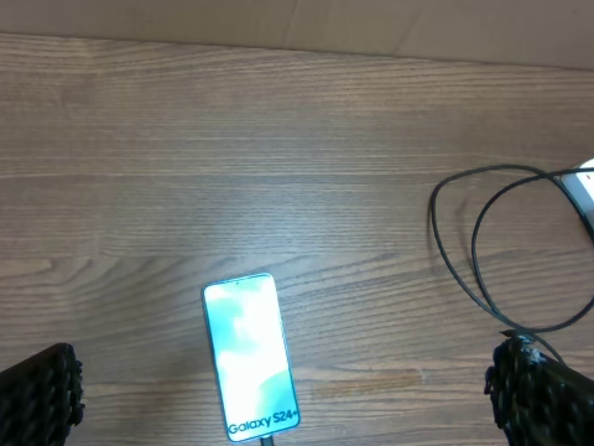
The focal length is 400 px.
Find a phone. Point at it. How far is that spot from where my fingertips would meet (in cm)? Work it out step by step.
Where the fingertips would meet: pixel (270, 366), depth: about 9.5 cm
Phone: pixel (261, 410), depth: about 40.4 cm
Ahead = object depth - fingertip depth = 40.4 - 9.5 = 30.9 cm
Right of the fingertips: about -1.2 cm
Down from the fingertips: about 15.5 cm
Straight-line distance = sqrt(ahead^2 + right^2 + down^2) = sqrt(30.9^2 + (-1.2)^2 + 15.5^2) = 34.6 cm
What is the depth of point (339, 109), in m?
0.50
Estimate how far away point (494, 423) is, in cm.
45.0
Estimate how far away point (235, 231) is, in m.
0.44
